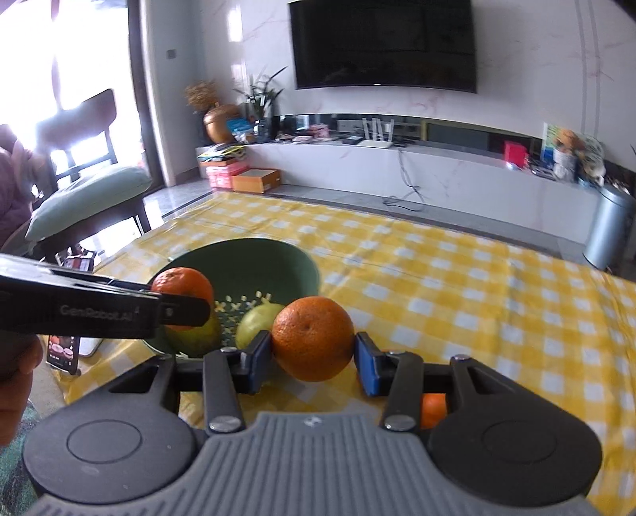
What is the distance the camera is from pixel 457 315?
33.3cm

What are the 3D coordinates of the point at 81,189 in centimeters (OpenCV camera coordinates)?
(-71.3, -23.9, 68.7)

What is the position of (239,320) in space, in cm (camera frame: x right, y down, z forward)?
(-9.2, 6.6, 35.8)

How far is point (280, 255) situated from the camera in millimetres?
354

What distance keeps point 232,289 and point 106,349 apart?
0.654 ft

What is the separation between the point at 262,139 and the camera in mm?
2091

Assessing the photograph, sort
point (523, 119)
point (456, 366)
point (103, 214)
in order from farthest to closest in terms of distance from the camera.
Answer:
point (523, 119) > point (103, 214) > point (456, 366)

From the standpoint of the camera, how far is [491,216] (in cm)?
142.8

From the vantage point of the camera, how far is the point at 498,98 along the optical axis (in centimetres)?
125.8

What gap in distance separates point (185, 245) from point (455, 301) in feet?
1.57

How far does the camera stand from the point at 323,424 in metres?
0.05

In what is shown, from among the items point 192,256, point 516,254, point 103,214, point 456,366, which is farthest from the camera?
point 103,214

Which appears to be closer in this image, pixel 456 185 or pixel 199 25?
pixel 456 185

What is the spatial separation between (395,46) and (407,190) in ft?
2.93

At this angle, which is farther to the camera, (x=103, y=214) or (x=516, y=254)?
(x=103, y=214)

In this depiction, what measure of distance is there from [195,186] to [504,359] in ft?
8.44

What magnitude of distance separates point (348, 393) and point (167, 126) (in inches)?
108.65

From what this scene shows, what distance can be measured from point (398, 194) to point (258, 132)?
1160mm

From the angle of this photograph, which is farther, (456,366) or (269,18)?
(269,18)

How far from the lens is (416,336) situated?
0.31 m

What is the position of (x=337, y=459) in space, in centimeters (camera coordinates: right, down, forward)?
(0.4, 3.3, 4.4)

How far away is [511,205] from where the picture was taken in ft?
4.37

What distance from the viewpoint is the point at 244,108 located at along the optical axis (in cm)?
218.5
